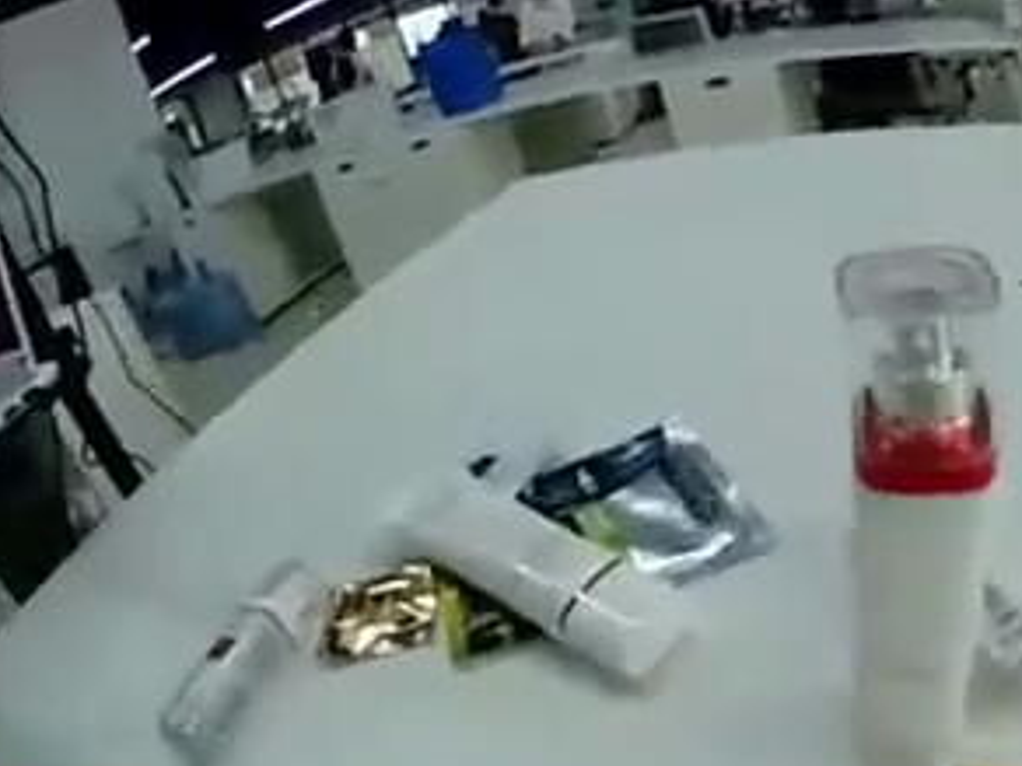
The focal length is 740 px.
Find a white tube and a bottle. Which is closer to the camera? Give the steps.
White tube: pixel (579, 592), depth ≈ 29.6 cm
Bottle: pixel (929, 456), depth ≈ 15.3 cm
Comparison: 15.3 < 29.6
Closer: bottle
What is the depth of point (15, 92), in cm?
321.4
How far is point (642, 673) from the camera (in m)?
0.29
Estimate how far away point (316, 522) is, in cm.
45.9
